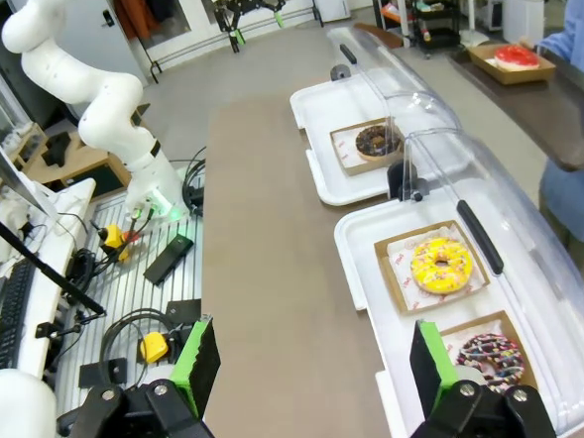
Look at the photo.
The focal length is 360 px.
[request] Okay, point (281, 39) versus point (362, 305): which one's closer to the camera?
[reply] point (362, 305)
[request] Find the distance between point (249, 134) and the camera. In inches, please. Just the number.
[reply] 36.2
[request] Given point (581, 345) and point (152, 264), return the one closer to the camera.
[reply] point (581, 345)
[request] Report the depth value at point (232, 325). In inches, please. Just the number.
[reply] 22.4
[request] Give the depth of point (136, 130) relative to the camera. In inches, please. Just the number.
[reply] 33.6
